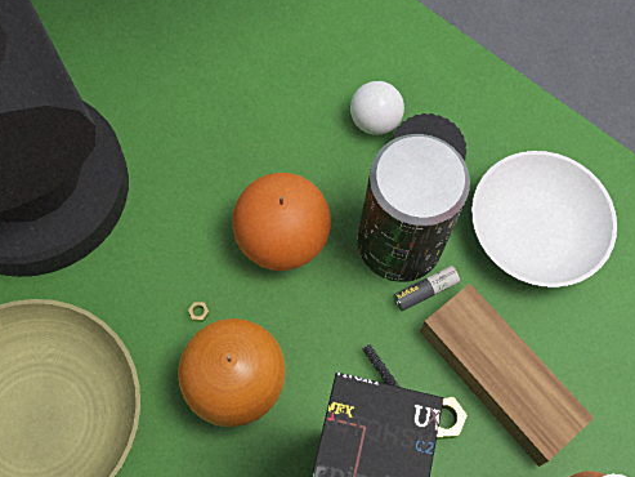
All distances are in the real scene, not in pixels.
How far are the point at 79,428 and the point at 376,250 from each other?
238 millimetres

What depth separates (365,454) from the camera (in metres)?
0.470

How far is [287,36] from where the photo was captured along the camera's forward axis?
769 millimetres

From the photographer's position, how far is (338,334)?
67.7cm

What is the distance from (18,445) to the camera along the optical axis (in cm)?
63.9

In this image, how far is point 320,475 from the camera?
466 millimetres

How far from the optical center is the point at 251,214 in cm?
64.4

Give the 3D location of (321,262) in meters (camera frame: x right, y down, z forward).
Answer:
(0.003, 0.018, 0.697)

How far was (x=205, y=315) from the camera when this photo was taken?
67.3 centimetres

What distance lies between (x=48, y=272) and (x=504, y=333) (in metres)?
0.334

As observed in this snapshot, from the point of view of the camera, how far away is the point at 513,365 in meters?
0.644

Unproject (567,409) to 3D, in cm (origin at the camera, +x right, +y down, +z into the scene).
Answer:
(17.3, 11.8, 63.4)

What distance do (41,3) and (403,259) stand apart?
38.5cm
